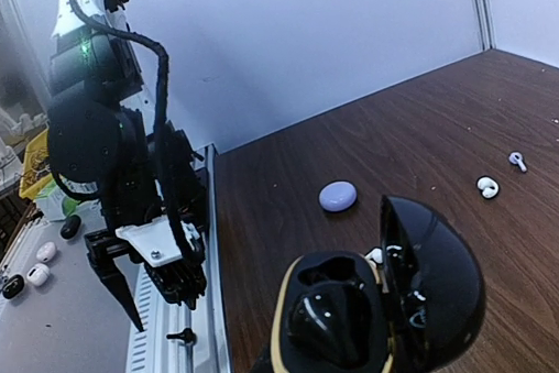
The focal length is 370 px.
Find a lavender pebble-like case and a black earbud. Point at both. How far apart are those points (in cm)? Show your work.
Lavender pebble-like case: at (337, 197), depth ~ 47.4 cm
Black earbud: at (182, 337), depth ~ 33.8 cm
Difference across the image ~ 21.4 cm
Depth difference = 47.4 - 33.8 = 13.6 cm
Straight-line distance = sqrt(difference across the image**2 + depth difference**2) = sqrt(21.4**2 + 13.6**2) = 25.4 cm
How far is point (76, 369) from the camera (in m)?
0.323
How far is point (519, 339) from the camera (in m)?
0.253
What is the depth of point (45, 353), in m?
0.350
